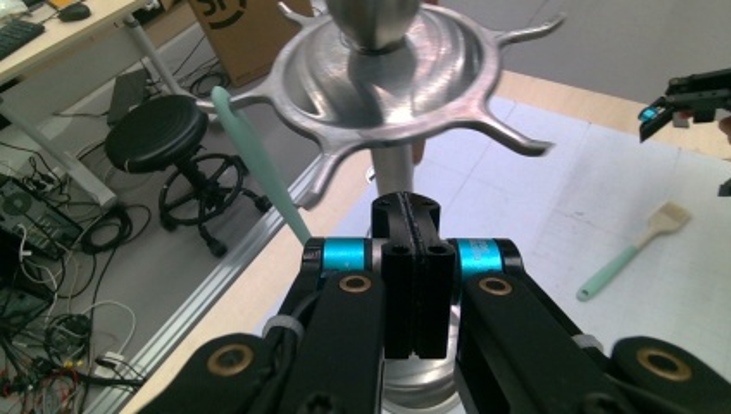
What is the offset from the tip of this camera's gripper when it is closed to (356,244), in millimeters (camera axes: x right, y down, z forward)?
(-12, 2, -20)

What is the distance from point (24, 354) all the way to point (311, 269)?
163.2 centimetres

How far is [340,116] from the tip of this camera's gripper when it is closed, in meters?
0.045

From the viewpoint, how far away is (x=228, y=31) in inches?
66.86

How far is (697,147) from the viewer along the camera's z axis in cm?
56.7

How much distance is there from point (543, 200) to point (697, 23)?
1816 mm

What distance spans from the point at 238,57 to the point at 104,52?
1.792 feet

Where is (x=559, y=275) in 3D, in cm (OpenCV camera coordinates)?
(24.7, 8.7, 47.5)

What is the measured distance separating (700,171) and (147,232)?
1628 millimetres

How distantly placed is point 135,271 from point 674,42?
2379 millimetres

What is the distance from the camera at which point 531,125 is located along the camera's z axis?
627mm

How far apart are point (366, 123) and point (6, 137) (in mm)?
2218

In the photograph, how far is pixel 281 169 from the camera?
5.053 feet

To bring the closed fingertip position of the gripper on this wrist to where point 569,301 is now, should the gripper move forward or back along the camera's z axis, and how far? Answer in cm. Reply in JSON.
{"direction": "forward", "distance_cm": 34.2}

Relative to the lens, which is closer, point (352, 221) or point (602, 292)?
point (602, 292)

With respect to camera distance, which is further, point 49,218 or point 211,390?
point 49,218

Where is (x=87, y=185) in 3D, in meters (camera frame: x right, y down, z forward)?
(-1.144, -0.087, 1.524)

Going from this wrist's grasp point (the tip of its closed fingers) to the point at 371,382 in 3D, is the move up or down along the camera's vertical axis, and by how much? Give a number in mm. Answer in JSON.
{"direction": "down", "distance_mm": 17}

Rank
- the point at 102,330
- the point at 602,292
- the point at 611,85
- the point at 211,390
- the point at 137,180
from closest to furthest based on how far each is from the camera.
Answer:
the point at 211,390 < the point at 602,292 < the point at 102,330 < the point at 611,85 < the point at 137,180

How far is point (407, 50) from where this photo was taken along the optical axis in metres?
0.132

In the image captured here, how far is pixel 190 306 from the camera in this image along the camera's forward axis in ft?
4.089

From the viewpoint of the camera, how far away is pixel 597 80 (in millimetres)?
1553

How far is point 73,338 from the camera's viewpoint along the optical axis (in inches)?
47.70

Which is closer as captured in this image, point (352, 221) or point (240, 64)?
point (352, 221)

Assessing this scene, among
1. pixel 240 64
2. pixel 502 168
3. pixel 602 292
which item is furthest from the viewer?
pixel 240 64

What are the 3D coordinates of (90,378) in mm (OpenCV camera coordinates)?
(-845, 527, 1139)

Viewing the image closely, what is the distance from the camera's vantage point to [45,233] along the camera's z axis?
4.457ft
